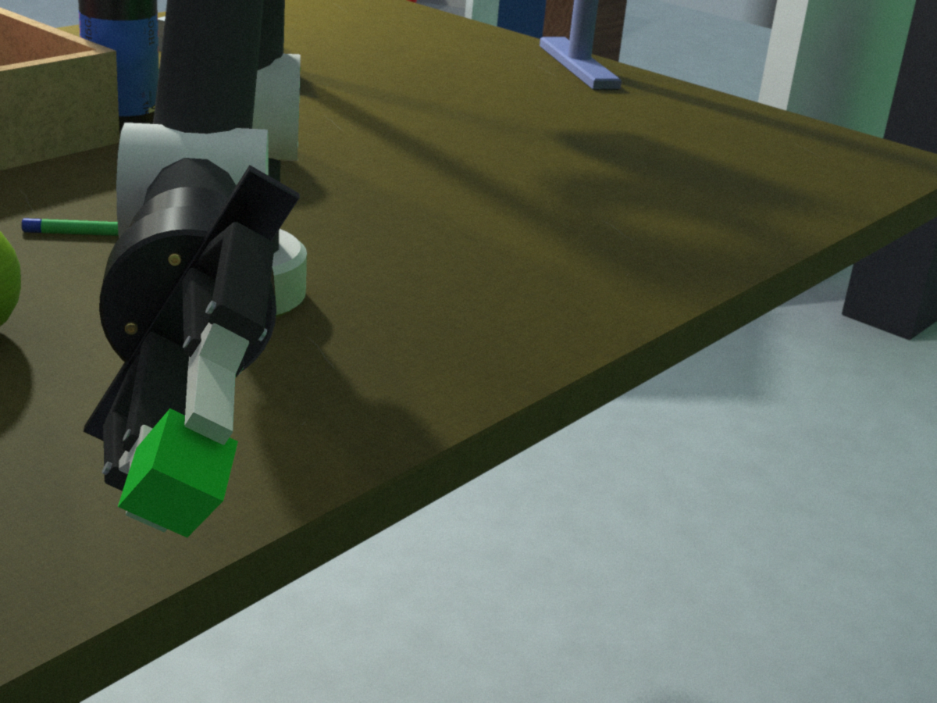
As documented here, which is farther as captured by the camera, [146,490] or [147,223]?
[147,223]

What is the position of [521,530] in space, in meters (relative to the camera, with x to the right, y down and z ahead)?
(0.085, 0.285, 2.102)

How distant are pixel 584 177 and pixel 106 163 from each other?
0.381 metres

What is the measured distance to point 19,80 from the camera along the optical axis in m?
0.979

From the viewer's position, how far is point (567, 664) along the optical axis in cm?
182.8

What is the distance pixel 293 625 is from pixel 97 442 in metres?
1.229

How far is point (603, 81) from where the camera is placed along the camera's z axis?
1316 mm

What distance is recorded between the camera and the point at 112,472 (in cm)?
45.8

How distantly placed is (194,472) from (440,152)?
29.25 inches

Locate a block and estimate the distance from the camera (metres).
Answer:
[177,476], 0.396 metres

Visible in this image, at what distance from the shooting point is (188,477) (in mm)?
399

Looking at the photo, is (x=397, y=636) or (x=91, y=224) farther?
(x=397, y=636)

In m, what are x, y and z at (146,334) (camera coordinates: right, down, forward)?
(-0.125, -0.007, 0.513)

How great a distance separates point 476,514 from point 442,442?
1.448 meters

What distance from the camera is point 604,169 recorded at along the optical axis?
111.1 centimetres

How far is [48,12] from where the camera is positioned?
467.4 centimetres

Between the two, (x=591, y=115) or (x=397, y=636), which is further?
(x=397, y=636)

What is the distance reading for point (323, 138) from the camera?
112.0 cm
